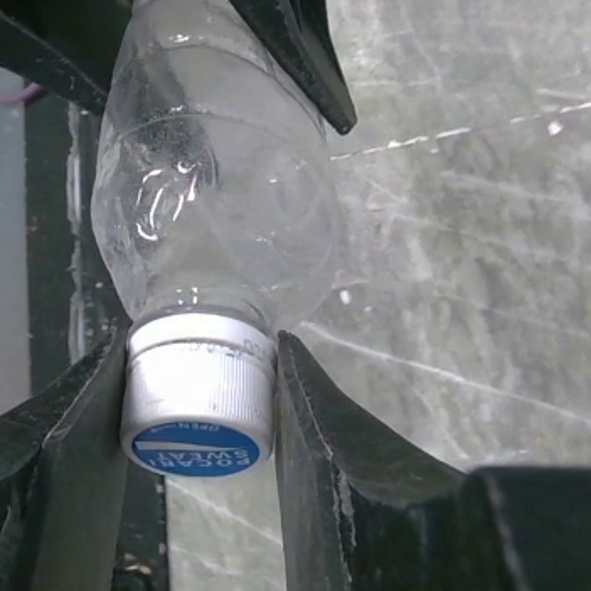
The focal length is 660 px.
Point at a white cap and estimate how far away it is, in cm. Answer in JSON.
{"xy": [201, 366], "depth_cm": 12.2}
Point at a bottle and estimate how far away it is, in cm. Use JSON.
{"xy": [216, 212], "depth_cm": 14.2}
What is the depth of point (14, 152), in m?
0.536
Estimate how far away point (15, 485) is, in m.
0.070
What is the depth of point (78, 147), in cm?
50.0
